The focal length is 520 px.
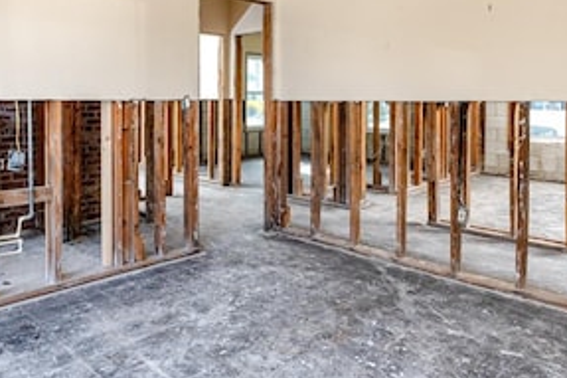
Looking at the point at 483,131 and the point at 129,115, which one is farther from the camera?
the point at 483,131

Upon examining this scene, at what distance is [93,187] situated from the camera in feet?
17.0

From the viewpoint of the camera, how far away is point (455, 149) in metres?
4.24

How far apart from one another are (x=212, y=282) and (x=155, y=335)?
0.92 meters

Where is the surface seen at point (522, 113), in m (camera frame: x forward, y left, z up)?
(3.83, -1.66, 0.56)

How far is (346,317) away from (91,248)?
2418 millimetres

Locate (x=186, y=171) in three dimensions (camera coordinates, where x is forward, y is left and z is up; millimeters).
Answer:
(4557, 874, 174)

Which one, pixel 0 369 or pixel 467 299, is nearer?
pixel 0 369

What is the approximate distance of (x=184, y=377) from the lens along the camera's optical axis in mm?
2683

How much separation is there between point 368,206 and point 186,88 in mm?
3133

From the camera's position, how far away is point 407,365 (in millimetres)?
2925

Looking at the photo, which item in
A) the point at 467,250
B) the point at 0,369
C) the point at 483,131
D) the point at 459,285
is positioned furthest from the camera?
the point at 483,131

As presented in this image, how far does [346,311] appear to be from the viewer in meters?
3.56

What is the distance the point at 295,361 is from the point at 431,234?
300 cm

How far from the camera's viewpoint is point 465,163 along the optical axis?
4567 millimetres

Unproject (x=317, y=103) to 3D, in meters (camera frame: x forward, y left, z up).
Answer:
(5.18, -0.31, 0.87)

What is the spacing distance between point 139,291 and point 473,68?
3.00 metres

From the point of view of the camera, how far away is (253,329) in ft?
10.6

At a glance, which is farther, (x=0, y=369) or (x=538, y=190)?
(x=538, y=190)

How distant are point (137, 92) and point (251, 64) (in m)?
6.07

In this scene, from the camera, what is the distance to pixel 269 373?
276cm

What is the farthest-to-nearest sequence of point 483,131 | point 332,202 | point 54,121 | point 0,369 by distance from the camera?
point 483,131
point 332,202
point 54,121
point 0,369

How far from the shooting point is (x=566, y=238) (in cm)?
495
